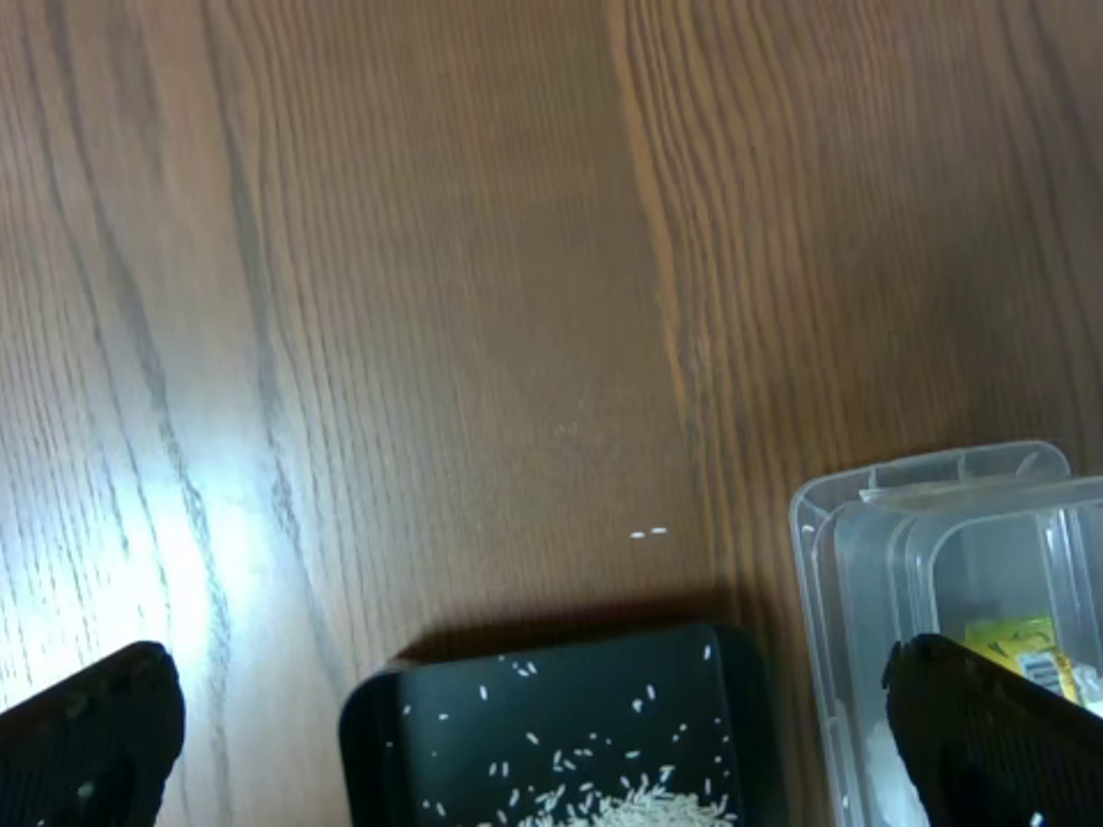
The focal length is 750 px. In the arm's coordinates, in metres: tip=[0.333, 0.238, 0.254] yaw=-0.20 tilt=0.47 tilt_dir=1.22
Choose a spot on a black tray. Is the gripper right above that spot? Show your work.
Black tray: pixel (566, 690)
Where the gripper would land: (485, 491)
Offset right in the image ≈ 0.040 m
Offset up in the image ≈ -0.096 m
Image right, in the arm's axes = (cos(yaw), sin(yaw)) = (cos(-0.20), sin(-0.20)) = (0.980, -0.199)
Image up, in the arm's axes = (-sin(yaw), cos(yaw)) = (0.199, 0.980)
Move = offset right × image right + offset up × image up = 0.040 × (0.980, -0.199) + (-0.096) × (0.199, 0.980) = (0.020, -0.102) m
Target = tip + move = (0.333, 0.238) + (0.020, -0.102) = (0.353, 0.136) m
Length of the move = √(0.020² + (-0.102)²) = 0.104 m
Lined up (within 0.02 m)? 0.104 ≥ 0.02, so no
